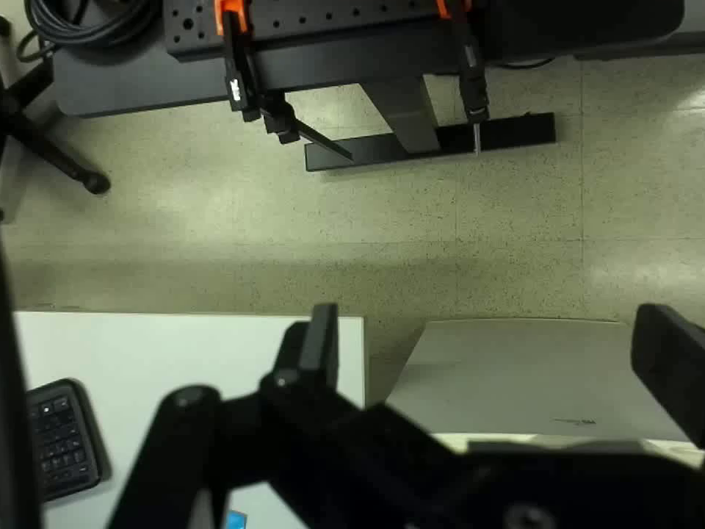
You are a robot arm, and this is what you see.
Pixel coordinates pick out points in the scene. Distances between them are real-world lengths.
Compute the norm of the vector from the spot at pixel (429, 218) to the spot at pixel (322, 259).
0.3 meters
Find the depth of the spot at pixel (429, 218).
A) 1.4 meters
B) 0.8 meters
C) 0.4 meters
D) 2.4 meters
A
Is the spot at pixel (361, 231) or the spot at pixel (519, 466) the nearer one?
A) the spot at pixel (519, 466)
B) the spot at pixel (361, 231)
A
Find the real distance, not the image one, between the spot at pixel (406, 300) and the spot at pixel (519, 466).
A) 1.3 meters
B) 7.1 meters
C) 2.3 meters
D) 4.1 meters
A
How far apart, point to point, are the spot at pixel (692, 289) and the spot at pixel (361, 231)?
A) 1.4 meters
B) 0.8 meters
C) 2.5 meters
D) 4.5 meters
B
